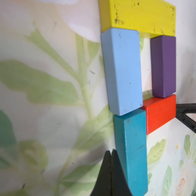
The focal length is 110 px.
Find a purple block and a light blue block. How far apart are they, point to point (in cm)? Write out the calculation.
Purple block: at (163, 66), depth ≈ 11.8 cm
Light blue block: at (122, 71), depth ≈ 8.6 cm
Offset across the image ≈ 4.8 cm
Depth offset = 11.8 - 8.6 = 3.2 cm
Total distance = √(offset across the image² + depth offset²) = √(4.8² + 3.2²) = 5.8 cm
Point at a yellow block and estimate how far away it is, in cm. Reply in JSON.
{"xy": [138, 17], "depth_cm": 8.9}
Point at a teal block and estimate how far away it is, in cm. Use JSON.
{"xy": [132, 152], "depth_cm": 10.2}
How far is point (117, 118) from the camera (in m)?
0.098
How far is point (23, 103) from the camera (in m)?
0.063
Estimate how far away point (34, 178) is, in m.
0.070
